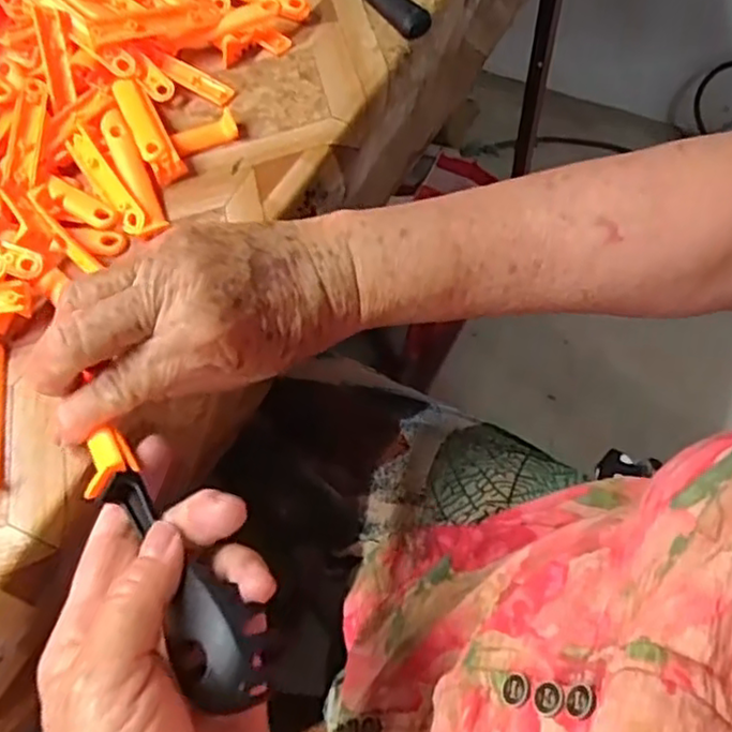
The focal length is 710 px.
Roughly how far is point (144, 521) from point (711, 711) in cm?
20.3

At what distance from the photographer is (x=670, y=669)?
0.188 metres

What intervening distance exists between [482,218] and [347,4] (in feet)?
0.804

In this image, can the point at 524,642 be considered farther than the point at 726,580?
Yes

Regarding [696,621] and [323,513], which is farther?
[323,513]

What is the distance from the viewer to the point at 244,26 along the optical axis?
0.449 m

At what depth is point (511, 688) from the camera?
10.30 inches

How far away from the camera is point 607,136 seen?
60.85 inches

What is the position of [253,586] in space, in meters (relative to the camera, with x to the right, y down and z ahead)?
(-0.039, 0.076, 0.255)

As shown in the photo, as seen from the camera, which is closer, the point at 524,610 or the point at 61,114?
the point at 524,610

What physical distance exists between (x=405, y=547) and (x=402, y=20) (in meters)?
0.329

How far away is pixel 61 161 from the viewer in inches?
15.57

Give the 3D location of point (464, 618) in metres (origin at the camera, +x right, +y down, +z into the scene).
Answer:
(0.047, 0.118, 0.341)

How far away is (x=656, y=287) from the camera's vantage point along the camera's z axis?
31.8 centimetres

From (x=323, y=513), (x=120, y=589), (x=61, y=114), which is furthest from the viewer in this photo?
(x=323, y=513)

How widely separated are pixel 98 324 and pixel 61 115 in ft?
0.655

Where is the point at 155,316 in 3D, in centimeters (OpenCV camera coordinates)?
(-8.0, -1.9, 27.5)

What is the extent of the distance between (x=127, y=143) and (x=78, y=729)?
28.7cm

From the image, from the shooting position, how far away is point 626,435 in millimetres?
1160

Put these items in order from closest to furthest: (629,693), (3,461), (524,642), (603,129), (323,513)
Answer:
(629,693)
(524,642)
(3,461)
(323,513)
(603,129)

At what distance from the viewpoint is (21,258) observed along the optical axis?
13.97 inches

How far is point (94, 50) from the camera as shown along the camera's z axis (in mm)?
415

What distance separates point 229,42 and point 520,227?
0.242m
